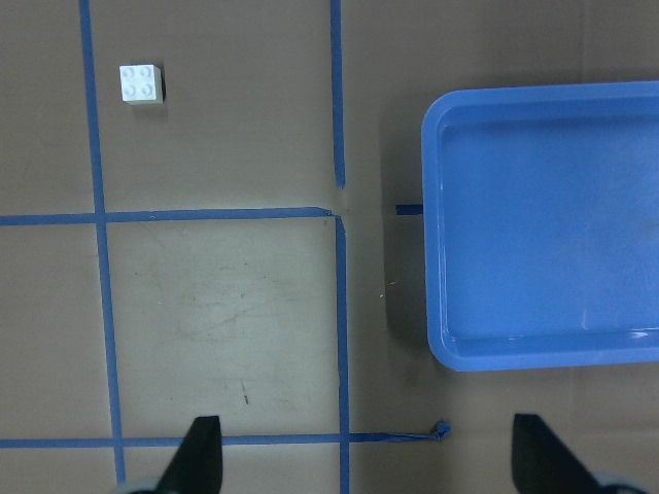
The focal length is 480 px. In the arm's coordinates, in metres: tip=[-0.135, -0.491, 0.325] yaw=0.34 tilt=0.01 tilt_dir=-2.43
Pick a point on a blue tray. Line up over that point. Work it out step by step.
Blue tray: at (541, 175)
Where the gripper would land: (347, 270)
Offset right in the image ≈ 0.192 m
Offset up in the image ≈ 0.093 m
Image right, in the arm's axes = (cos(yaw), sin(yaw)) = (cos(0.34), sin(0.34)) = (0.943, 0.333)
Image up, in the arm's axes = (-sin(yaw), cos(yaw)) = (-0.333, 0.943)
Move = offset right × image right + offset up × image up = 0.192 × (0.943, 0.333) + 0.093 × (-0.333, 0.943) = (0.150, 0.152) m
New position = tip + move = (-0.135, -0.491) + (0.150, 0.152) = (0.015, -0.339) m
Distance to move = √(0.150² + 0.152²) = 0.214 m
Already lined up (within 0.02 m)? 0.214 ≥ 0.02, so no
